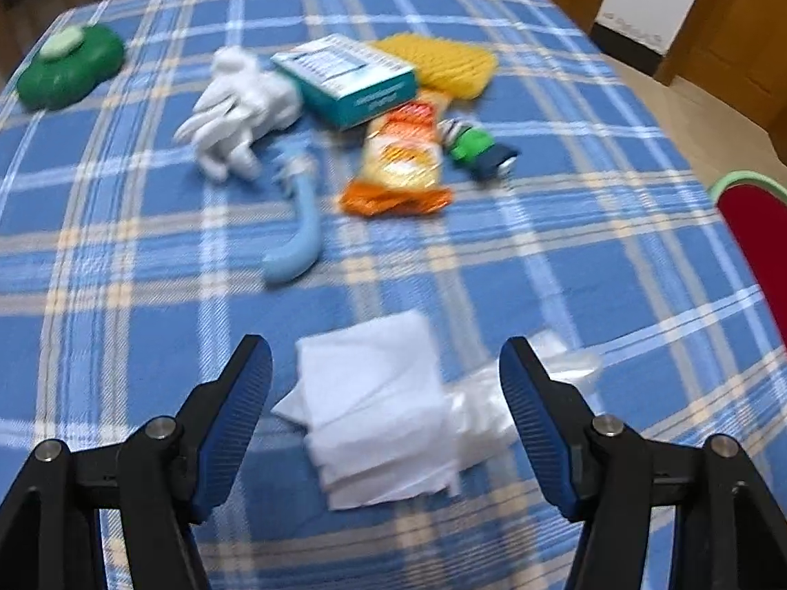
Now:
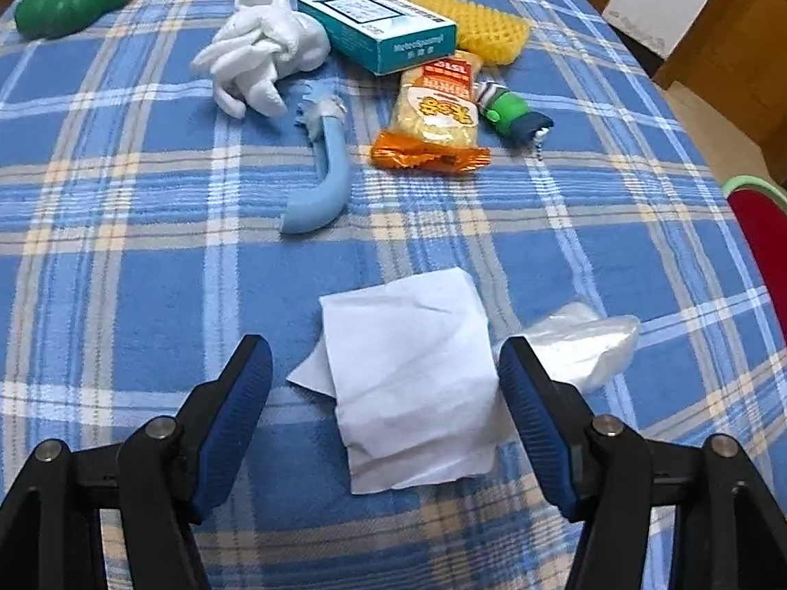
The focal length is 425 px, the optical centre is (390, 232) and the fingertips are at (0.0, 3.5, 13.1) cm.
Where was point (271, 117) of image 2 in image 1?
[249, 178]
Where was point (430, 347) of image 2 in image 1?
[386, 381]
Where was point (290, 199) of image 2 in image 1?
[268, 253]
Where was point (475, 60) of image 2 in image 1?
[442, 99]
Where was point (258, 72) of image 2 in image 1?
[234, 138]
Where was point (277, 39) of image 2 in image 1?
[249, 105]
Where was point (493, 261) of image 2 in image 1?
[461, 293]
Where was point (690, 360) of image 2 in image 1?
[669, 371]
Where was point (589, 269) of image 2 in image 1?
[559, 291]
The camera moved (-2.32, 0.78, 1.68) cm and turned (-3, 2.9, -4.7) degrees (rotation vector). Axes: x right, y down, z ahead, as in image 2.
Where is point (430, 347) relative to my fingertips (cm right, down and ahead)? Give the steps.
Same point in image 1: (386, 381)
Lens distortion: small
Without the rotation = (386, 381) rotated by (3, -2.9, 4.7) degrees = (354, 355)
Parallax in x = 354 - 430 = -76 px
Pixels from centre = 354 - 390 = -36 px
Depth = (focal length × move right - pixels from centre × move ahead) / parallax = (425 × (-2.32) - (-36) × 1.68) / (-76) = (-986 - (-60.48)) / (-76) = -925.52 / (-76) = 12.2 cm
Right of the camera = (x - centre x) × depth / focal length = (430 - 390) × 12.2 / 425 = 1.1 cm
Down from the camera = (y - centre y) × depth / focal length = (347 - 232) × 12.2 / 425 = 3.3 cm
From the fingertips = (right, down, depth) - fingertips = (1.1, 3.3, 12.2) - (0.0, 3.5, 13.1) = (1.1, -0.2, -0.9) cm
Is that point where the fingertips would close? yes
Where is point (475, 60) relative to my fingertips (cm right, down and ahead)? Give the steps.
Same point in image 1: (442, 99)
Lens distortion: too large to triangulate
Depth ≈ 22.5 cm
Right of the camera ≈ 4.9 cm
Down from the camera ≈ -9.8 cm
From the fingertips = (right, down, depth) - fingertips = (4.9, -9.8, 22.5) - (0.0, 3.5, 13.1) = (4.9, -13.3, 9.4) cm
Is that point where the fingertips would close? no
